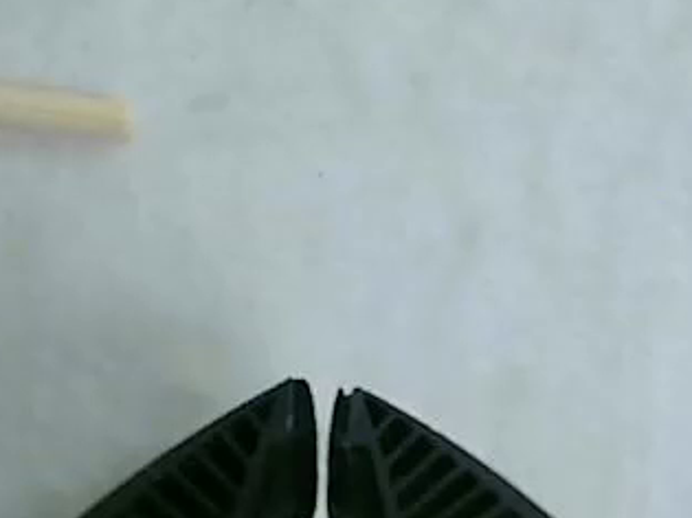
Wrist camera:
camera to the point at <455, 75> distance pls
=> 18.0cm
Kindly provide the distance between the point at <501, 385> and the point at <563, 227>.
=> 3.2cm
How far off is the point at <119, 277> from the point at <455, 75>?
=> 6.9cm
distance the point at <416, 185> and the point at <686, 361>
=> 6.7cm
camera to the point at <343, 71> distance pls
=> 17.3cm
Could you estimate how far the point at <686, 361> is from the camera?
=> 19.6cm
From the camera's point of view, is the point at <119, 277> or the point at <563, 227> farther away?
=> the point at <563, 227>
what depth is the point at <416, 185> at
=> 17.6cm
